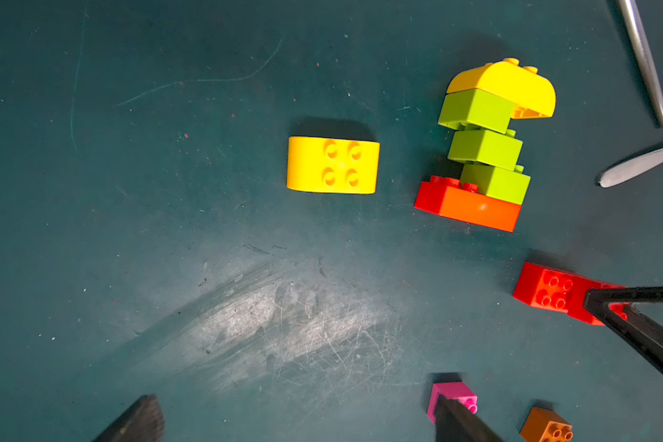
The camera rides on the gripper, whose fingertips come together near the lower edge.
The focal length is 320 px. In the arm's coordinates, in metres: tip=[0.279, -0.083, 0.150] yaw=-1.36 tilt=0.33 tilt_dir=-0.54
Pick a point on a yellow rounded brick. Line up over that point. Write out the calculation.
Yellow rounded brick: at (332, 166)
Going straight down, the gripper lands at: (255, 264)
Gap right in the image ≈ 0.049 m
Gap up in the image ≈ 0.064 m
Image right, in the arm's axes = (cos(yaw), sin(yaw)) = (cos(-1.36), sin(-1.36)) = (0.209, -0.978)
Image up, in the arm's axes = (-sin(yaw), cos(yaw)) = (0.978, 0.209)
Move = gap right × image right + gap up × image up = 0.049 × (0.209, -0.978) + 0.064 × (0.978, 0.209) = (0.073, -0.035) m
Goal = tip + move = (0.279, -0.083) + (0.073, -0.035) = (0.352, -0.118) m
Distance to move = √(0.073² + (-0.035)²) = 0.081 m
Already lined up (within 0.02 m)? 0.081 ≥ 0.02, so no
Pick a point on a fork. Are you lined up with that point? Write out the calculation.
Fork: at (620, 172)
Going straight down, the gripper lands at: (255, 264)
Gap right in the image ≈ 0.318 m
Gap up in the image ≈ 0.056 m
Image right, in the arm's axes = (cos(yaw), sin(yaw)) = (cos(-1.36), sin(-1.36)) = (0.209, -0.978)
Image up, in the arm's axes = (-sin(yaw), cos(yaw)) = (0.978, 0.209)
Move = gap right × image right + gap up × image up = 0.318 × (0.209, -0.978) + 0.056 × (0.978, 0.209) = (0.121, -0.299) m
Goal = tip + move = (0.279, -0.083) + (0.121, -0.299) = (0.400, -0.382) m
Distance to move = √(0.121² + (-0.299)²) = 0.323 m
Lined up (within 0.02 m)? 0.323 ≥ 0.02, so no
